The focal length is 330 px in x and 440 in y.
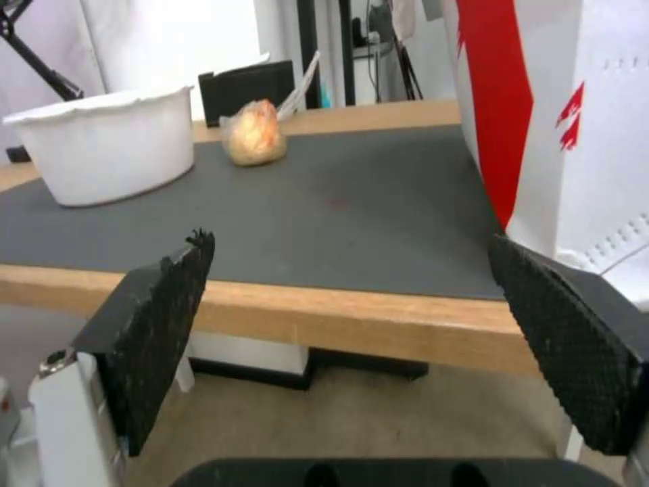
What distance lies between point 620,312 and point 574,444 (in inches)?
42.21

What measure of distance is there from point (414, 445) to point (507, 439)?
27.7 cm

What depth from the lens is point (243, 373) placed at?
1.289 meters

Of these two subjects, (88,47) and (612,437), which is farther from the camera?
(88,47)

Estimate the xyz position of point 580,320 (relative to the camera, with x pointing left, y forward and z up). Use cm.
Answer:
(-6.3, 8.0, -1.5)

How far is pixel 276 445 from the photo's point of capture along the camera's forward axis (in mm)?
1079

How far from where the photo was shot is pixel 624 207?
173mm

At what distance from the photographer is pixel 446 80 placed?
2752 millimetres

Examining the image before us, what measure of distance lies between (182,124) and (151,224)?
6.00 inches

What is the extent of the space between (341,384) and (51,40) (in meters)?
1.236

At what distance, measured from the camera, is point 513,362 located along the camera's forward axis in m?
0.204

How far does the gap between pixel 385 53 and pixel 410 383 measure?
1887mm

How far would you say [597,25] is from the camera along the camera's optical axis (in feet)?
0.507

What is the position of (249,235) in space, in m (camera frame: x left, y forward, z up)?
(0.076, 0.328, 0.005)

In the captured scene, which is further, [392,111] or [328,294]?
[392,111]

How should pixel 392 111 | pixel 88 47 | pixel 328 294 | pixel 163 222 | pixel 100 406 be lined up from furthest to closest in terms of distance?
pixel 88 47 > pixel 392 111 > pixel 163 222 > pixel 328 294 > pixel 100 406

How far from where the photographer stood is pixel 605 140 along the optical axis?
0.542 ft

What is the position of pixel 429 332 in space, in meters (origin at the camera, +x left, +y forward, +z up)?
(-0.067, 0.214, -0.044)

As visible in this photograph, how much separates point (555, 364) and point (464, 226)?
209mm

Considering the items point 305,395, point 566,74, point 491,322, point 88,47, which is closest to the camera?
point 566,74

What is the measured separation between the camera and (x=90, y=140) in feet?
1.303

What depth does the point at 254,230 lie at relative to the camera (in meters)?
0.332

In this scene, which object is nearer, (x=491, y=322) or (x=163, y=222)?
(x=491, y=322)
